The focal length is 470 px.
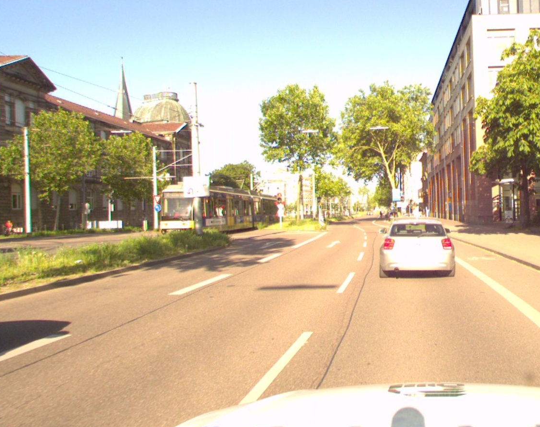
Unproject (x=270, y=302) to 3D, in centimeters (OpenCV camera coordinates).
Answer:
(9, 152, 857)

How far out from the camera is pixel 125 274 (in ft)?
45.2

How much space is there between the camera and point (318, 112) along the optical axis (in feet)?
143

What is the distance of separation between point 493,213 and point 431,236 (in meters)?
39.0

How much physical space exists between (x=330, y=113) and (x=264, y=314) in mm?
39741

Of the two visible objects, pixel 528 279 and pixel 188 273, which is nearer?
pixel 528 279

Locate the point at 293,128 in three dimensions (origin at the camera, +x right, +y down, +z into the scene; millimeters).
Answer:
(2400, -7546, 43405)

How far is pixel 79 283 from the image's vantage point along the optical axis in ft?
40.2

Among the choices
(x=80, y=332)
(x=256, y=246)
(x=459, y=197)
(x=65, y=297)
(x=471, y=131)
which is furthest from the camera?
(x=459, y=197)

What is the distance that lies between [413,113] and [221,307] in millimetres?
52292

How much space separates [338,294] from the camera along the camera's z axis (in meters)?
8.97

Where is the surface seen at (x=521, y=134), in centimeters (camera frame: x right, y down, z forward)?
(979, -311, 1652)

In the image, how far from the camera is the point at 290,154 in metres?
45.6

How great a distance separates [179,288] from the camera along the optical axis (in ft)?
35.5

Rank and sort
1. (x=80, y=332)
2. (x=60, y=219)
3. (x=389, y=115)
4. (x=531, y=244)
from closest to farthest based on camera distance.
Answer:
(x=80, y=332) < (x=531, y=244) < (x=389, y=115) < (x=60, y=219)

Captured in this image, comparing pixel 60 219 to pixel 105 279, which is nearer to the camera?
pixel 105 279

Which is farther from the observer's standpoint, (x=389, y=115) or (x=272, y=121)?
(x=389, y=115)

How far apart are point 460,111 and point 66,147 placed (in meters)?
40.5

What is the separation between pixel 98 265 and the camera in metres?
14.9

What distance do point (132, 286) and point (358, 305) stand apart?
5.57m

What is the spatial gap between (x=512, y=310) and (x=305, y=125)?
3769 cm

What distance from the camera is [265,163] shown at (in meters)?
52.0

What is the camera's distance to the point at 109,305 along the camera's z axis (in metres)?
9.44
